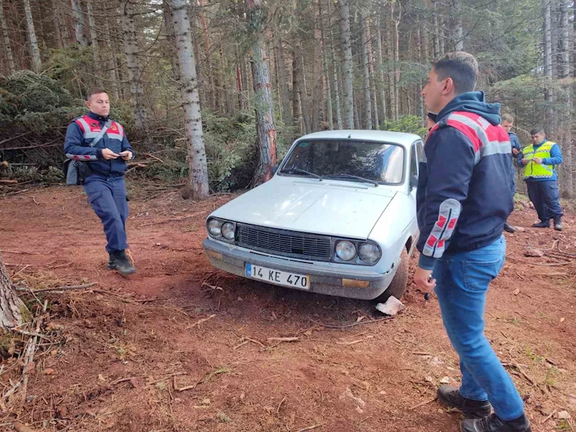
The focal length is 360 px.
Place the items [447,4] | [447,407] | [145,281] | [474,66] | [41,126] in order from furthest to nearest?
1. [447,4]
2. [41,126]
3. [145,281]
4. [447,407]
5. [474,66]

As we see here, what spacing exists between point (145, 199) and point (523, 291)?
308 inches

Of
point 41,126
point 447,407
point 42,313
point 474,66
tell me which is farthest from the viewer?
point 41,126

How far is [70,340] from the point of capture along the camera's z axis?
8.98 ft

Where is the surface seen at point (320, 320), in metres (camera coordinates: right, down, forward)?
(0.32, 1.03, 3.56)

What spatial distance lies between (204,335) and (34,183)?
9.28 m

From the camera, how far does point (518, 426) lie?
1.98 metres

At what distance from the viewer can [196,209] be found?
7.79 metres

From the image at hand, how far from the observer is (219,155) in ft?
31.9

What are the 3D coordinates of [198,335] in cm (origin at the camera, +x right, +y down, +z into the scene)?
(-79, 105, 321)

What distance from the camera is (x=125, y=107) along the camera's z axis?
40.9 ft

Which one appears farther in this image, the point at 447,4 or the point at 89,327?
the point at 447,4

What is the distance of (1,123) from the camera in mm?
9711

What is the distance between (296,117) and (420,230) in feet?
58.3

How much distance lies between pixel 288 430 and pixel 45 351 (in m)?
1.81

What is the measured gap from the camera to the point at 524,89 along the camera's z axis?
39.4 feet

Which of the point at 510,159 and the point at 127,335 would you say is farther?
the point at 127,335

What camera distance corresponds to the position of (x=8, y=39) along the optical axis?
1345 centimetres

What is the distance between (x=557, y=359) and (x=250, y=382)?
8.15ft

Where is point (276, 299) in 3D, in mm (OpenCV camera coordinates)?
(-119, 887, 3877)

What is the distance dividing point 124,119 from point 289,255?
1014 centimetres

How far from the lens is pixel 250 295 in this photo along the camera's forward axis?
393cm
